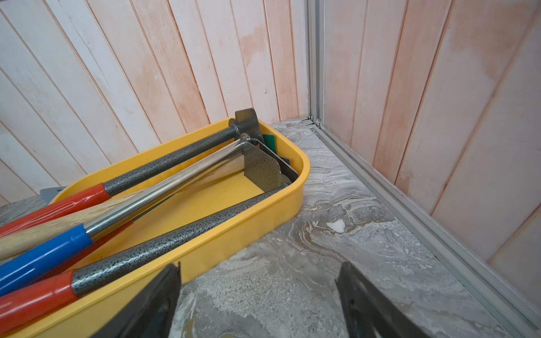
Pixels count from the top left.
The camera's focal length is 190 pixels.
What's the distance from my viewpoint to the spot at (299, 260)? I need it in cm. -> roughly 21.9 cm
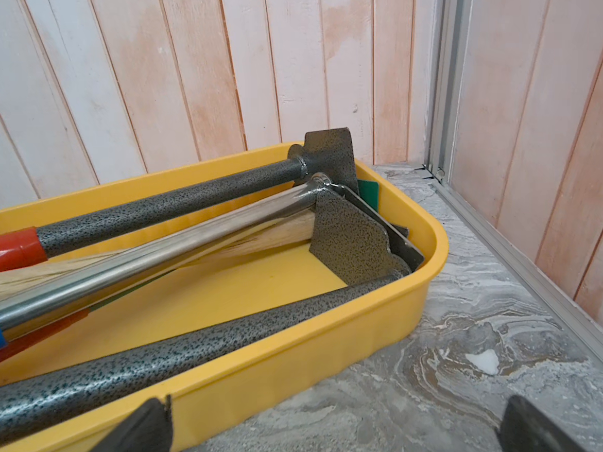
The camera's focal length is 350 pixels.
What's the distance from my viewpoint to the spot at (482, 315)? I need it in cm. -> roughly 25.6 cm
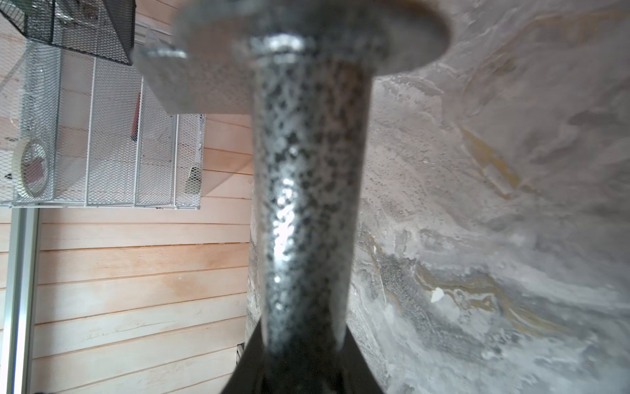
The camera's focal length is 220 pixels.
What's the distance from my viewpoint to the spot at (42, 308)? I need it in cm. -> roughly 45.6 cm
